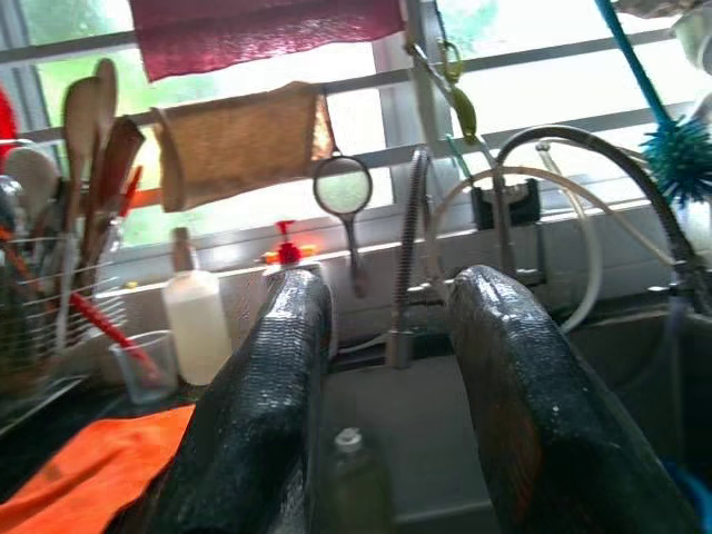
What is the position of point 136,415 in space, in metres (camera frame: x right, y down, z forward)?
(-0.252, 0.165, 0.499)

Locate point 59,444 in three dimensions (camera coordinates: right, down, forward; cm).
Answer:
(-30.1, 17.6, 44.5)

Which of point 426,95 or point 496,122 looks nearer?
point 426,95

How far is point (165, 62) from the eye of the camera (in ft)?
1.896

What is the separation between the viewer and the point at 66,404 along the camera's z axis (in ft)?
1.817

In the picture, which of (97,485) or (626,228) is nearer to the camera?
(97,485)

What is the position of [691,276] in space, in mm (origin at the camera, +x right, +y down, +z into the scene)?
(309, 7, 413)

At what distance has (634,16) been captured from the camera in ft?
1.711

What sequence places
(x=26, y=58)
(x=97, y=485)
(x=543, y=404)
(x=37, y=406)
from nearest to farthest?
(x=543, y=404) < (x=97, y=485) < (x=37, y=406) < (x=26, y=58)

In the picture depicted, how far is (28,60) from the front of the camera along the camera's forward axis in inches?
22.45

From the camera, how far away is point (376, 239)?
67.3 cm

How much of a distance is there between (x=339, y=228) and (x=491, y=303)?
1.890 ft

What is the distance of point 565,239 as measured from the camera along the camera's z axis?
589mm

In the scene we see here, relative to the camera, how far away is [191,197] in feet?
1.932

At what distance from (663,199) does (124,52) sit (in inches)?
25.88

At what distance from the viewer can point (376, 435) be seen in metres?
0.569

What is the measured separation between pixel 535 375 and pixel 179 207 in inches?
23.14

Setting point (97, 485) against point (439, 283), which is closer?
point (97, 485)

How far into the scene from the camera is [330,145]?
60.9cm

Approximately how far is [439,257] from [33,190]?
0.455 m

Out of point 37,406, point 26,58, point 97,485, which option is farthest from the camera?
point 26,58

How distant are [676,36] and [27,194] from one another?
2.476 feet

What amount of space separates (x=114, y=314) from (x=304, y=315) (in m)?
0.581
